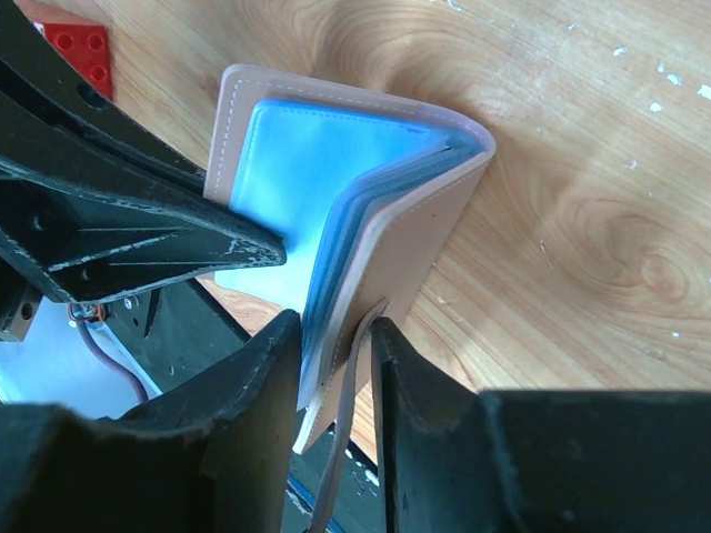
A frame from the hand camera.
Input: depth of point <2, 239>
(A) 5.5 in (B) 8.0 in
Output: A
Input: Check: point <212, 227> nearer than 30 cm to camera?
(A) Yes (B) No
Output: A
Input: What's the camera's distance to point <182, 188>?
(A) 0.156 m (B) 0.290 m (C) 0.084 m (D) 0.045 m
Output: A
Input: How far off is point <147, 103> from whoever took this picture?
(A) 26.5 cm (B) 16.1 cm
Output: A
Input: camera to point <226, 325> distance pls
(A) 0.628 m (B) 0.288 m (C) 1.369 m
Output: B
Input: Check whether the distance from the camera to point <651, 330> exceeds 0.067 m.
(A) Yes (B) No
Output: A
